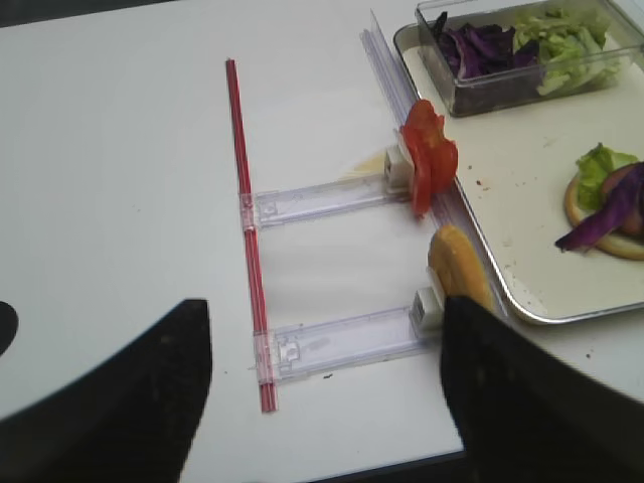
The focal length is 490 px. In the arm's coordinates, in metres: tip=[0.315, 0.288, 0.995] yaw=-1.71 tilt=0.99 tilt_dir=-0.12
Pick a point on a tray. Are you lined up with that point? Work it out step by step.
Tray: pixel (519, 151)
Where the gripper would land if lowered straight down: (333, 478)
Error right in the image ≈ 0.181 m
Error up in the image ≈ 0.270 m
Image right, in the arm's axes = (cos(yaw), sin(yaw)) = (cos(-1.71), sin(-1.71)) = (-0.139, -0.990)
Image up, in the arm's axes = (-sin(yaw), cos(yaw)) = (0.990, -0.139)
Move = error right · image right + error up · image up = 0.181 · (-0.139, -0.990) + 0.270 · (0.990, -0.139) = (0.242, -0.217) m
New position = tip + move = (0.315, 0.288) + (0.242, -0.217) = (0.557, 0.071) m
Length of the move = √(0.242² + (-0.217)²) = 0.325 m
Lined up (within 0.02 m)? 0.325 ≥ 0.02, so no
